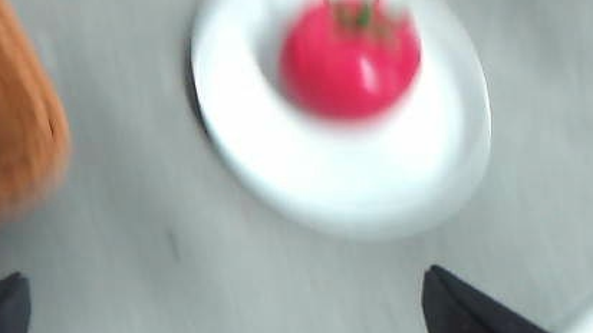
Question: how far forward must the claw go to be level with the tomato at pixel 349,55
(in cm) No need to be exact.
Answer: Along the gripper's pointing direction, the tomato at pixel 349,55 lies ahead of the fingertips by 24 cm.

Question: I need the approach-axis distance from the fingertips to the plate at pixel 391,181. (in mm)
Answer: Measured along the approach axis, the fingertips are short of the plate at pixel 391,181 by 244 mm.

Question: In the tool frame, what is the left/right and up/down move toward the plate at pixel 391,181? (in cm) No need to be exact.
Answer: Aligning the claw with the plate at pixel 391,181 in the gripper frame takes 9 cm right and 9 cm down.

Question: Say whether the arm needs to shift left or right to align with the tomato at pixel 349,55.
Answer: To reach the tomato at pixel 349,55, the hand has to go right.

